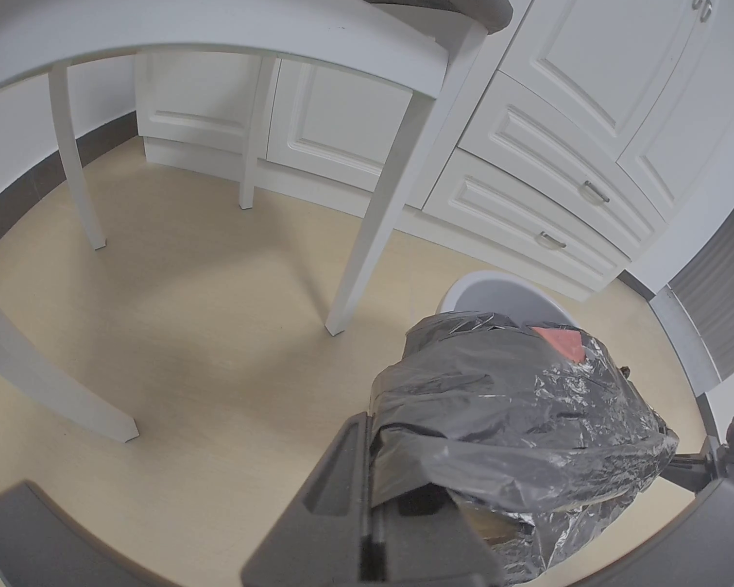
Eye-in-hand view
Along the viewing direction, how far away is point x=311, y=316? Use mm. 410 millimeters
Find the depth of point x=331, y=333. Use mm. 398 millimeters
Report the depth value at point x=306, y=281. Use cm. 45.2 centimeters
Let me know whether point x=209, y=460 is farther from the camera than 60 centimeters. No
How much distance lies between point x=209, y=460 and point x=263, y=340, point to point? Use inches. 7.0 inches
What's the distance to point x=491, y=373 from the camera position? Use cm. 10.7 centimeters
